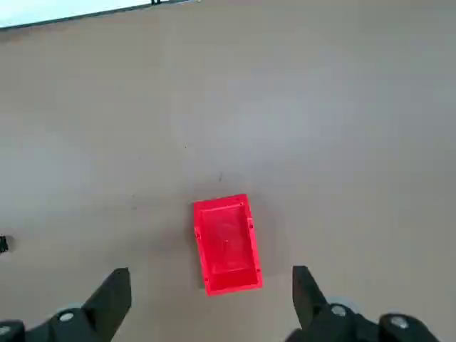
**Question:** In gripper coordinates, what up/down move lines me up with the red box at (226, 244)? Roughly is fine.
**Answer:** down: 0.15 m

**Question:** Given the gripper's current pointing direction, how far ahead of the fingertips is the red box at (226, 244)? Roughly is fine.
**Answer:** 0.42 m

